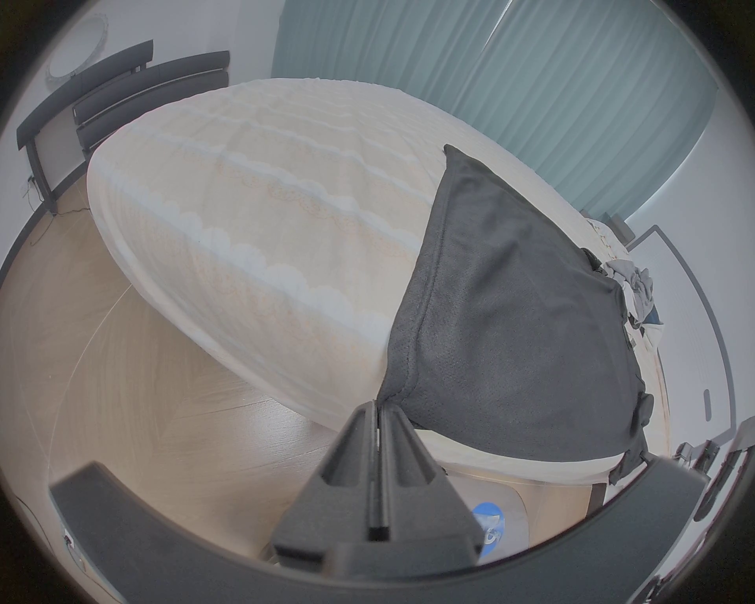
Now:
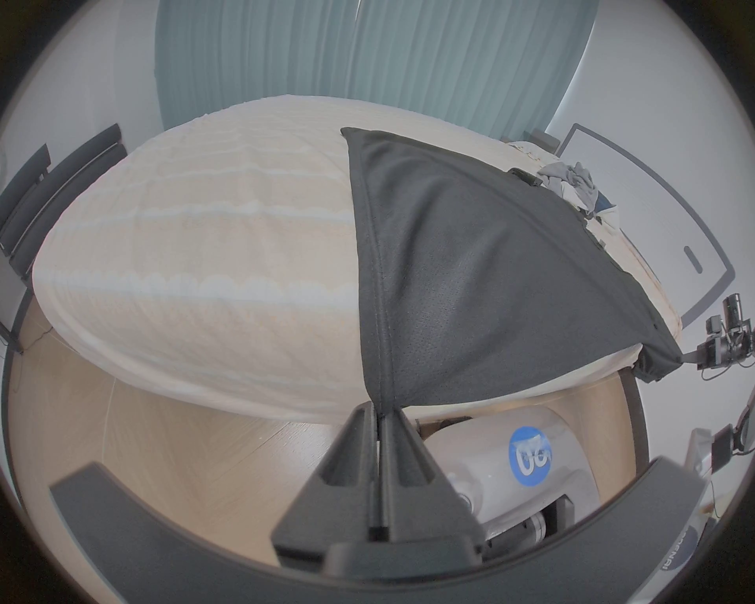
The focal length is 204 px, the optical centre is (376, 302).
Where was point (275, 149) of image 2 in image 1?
[380, 145]
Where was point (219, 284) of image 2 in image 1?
[288, 277]
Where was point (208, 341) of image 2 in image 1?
[253, 325]
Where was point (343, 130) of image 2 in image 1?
[446, 147]
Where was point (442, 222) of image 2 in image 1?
[518, 299]
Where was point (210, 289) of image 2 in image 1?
[277, 278]
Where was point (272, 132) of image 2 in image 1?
[380, 125]
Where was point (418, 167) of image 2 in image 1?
[512, 227]
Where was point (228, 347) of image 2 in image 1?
[271, 340]
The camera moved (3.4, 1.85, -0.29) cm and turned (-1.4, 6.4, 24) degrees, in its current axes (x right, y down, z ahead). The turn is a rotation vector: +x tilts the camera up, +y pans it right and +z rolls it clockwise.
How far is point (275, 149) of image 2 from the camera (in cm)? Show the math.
In image 1: (380, 145)
Lens distortion: too large to triangulate
Depth by eye ≈ 22.1 cm
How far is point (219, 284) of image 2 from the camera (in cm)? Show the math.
In image 1: (288, 277)
Lens distortion: too large to triangulate
Depth by eye ≈ 10.9 cm
